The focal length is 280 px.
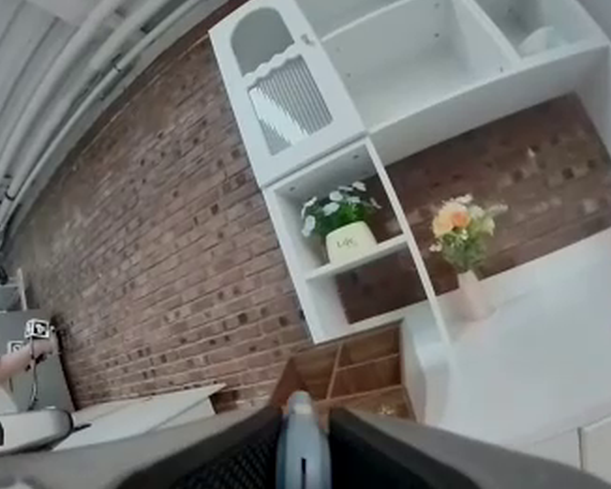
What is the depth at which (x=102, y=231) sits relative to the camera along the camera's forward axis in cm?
145.8

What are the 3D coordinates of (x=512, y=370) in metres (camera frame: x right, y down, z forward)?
(0.297, 0.175, 0.326)

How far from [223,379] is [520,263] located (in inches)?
46.71

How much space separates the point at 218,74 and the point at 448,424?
4.971 ft

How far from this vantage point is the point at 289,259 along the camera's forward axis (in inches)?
26.95

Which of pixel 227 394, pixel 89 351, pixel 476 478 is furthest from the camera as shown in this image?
pixel 89 351

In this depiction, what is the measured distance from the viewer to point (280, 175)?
0.693m

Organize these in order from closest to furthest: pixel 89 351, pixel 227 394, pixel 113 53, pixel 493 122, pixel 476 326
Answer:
pixel 476 326 < pixel 493 122 < pixel 227 394 < pixel 113 53 < pixel 89 351

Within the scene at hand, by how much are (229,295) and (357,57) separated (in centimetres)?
96.3

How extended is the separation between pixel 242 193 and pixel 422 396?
38.34 inches

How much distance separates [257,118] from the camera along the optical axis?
2.397ft

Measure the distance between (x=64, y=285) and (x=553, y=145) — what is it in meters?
2.727

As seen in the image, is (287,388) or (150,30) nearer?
(287,388)

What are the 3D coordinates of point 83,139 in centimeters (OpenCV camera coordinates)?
(-156.1, -76.6, 164.4)

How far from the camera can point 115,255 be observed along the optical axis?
1397 mm

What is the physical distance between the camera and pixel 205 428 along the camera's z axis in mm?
76

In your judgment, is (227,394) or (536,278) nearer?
(536,278)

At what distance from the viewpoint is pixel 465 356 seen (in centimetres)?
44.3

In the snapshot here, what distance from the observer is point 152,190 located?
4.304ft

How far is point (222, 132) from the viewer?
117.7cm

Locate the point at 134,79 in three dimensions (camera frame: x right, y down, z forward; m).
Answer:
(-1.059, -1.043, 1.479)

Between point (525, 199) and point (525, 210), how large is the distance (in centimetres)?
3.6

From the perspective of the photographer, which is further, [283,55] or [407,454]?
[283,55]
